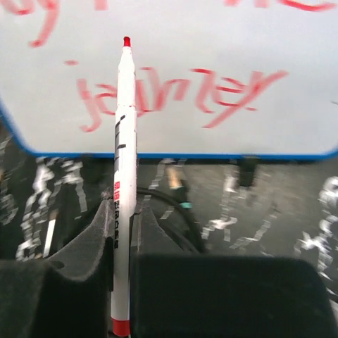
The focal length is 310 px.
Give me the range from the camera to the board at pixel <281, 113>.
23.5 centimeters
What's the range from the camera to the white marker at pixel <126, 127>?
13.3 centimeters
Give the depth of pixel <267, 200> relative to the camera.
29.2 centimeters
